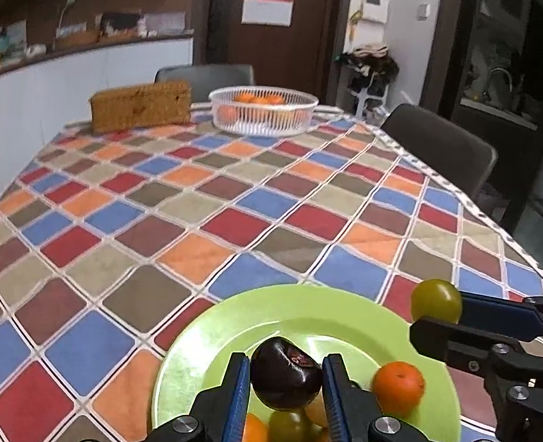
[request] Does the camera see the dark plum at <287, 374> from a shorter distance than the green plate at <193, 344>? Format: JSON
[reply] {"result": true}
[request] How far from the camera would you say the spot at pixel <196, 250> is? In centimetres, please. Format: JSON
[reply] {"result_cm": 35.7}
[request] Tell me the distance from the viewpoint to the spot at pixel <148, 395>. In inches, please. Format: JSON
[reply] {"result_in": 8.1}
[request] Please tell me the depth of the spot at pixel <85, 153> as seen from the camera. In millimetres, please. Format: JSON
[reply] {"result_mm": 626}
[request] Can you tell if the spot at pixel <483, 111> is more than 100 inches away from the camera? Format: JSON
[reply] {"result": false}
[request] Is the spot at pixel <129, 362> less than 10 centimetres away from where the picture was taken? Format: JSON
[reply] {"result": false}
